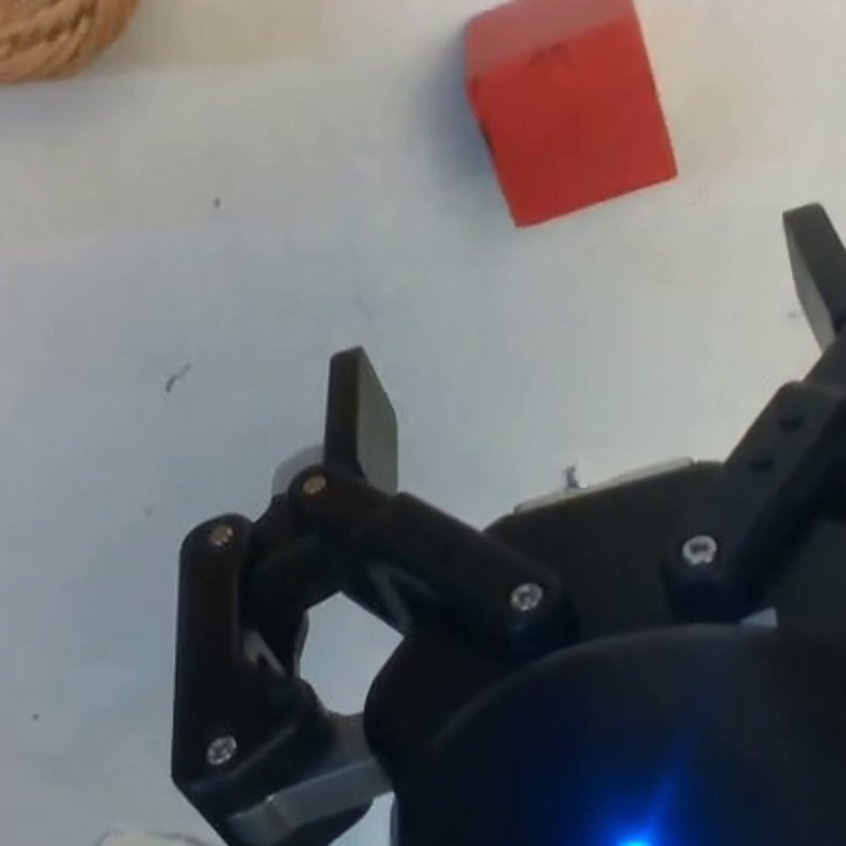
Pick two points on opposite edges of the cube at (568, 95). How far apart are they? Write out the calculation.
Physical size ≈ 4.8 cm
Edges: (478, 125), (650, 68)
Apparent size = √((650 - 478)² + (125 - 68)²) = 181 px
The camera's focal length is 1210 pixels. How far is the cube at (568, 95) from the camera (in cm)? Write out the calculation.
Distance = focal length · physical size / apparent size = 1210 · 4.8 / 181 = 32.1 cm
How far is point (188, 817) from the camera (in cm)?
61.9
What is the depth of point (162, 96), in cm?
38.7
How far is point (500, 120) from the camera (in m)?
0.33
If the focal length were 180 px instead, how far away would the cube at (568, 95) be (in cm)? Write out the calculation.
Distance = focal length · physical size / apparent size = 180 · 4.8 / 181 = 4.8 cm
